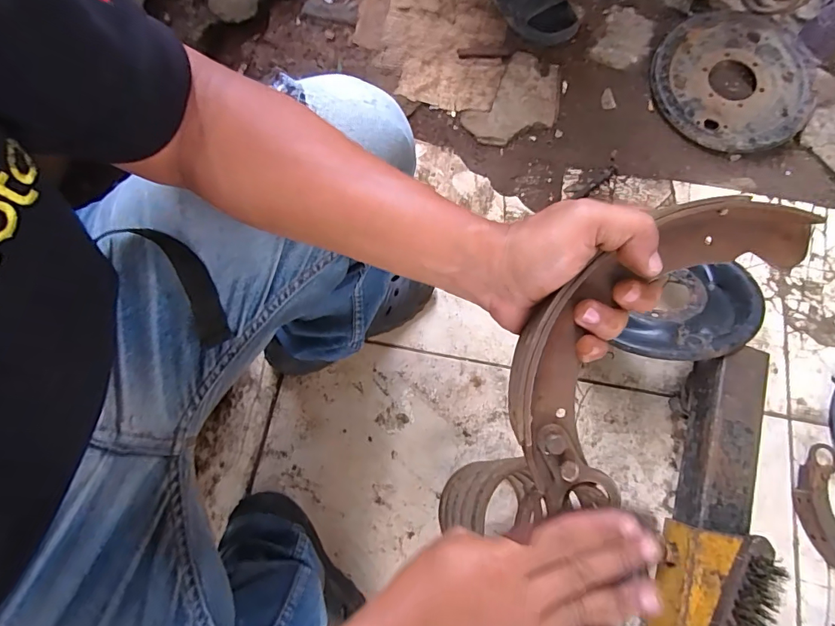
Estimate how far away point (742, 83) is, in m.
0.867
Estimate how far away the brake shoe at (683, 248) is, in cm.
26.0
